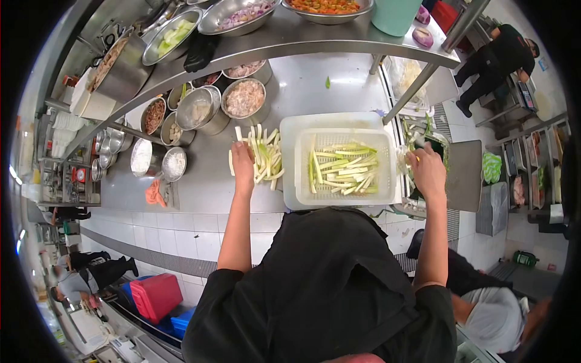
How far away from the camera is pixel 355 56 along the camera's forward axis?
0.702 m

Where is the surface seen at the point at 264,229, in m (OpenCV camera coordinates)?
(-0.252, 0.416, 1.579)

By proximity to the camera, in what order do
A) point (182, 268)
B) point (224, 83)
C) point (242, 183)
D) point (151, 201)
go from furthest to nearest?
point (182, 268)
point (151, 201)
point (224, 83)
point (242, 183)

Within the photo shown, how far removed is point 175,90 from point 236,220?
0.778m

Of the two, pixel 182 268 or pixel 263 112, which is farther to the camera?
pixel 182 268

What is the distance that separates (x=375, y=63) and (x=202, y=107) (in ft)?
2.404

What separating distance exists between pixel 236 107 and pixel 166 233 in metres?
2.028

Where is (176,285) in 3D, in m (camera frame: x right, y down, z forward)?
(-1.480, 1.302, 1.722)

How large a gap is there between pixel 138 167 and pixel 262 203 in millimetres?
707

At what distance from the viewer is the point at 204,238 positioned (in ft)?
5.741

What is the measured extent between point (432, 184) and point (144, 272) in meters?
3.188

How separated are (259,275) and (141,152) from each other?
877 millimetres

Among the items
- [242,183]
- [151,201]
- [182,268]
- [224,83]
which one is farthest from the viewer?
[182,268]

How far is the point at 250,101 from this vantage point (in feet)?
2.043

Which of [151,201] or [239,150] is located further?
[151,201]

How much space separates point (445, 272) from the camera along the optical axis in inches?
11.37

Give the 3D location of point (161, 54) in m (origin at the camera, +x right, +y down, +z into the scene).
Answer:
(-0.276, -0.267, 0.242)

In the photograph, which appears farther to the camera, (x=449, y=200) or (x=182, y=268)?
(x=182, y=268)

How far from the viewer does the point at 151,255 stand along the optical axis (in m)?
1.903

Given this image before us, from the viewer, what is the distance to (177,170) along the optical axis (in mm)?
763

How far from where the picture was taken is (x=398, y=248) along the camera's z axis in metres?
1.475

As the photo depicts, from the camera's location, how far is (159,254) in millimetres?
1841

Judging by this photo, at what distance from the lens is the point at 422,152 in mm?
361
